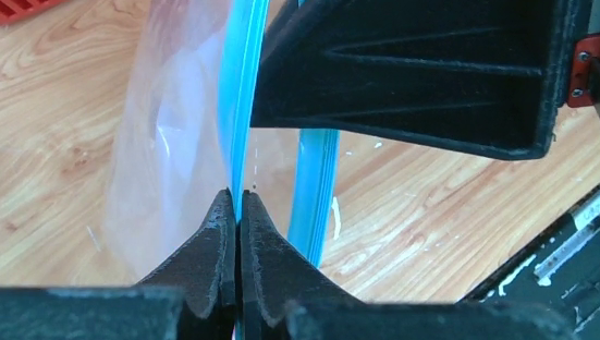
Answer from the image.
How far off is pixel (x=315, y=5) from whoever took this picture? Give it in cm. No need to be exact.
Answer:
about 11 cm
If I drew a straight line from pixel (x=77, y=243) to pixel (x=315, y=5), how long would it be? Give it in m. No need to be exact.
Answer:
about 0.32 m
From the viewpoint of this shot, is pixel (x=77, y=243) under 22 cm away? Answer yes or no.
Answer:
no
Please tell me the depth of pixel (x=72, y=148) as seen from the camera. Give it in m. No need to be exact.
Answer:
about 0.37 m
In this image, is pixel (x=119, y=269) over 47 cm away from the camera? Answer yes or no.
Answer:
no
